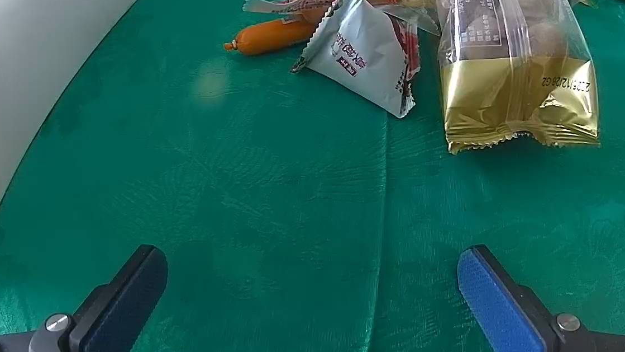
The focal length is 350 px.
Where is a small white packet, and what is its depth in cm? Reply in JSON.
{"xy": [362, 47], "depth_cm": 13.3}
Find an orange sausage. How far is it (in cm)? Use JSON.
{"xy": [272, 35], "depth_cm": 17.2}
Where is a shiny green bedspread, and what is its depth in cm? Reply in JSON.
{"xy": [313, 328], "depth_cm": 10.1}
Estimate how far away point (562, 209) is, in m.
0.114
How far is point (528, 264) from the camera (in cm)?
10.4
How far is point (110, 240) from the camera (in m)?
0.125
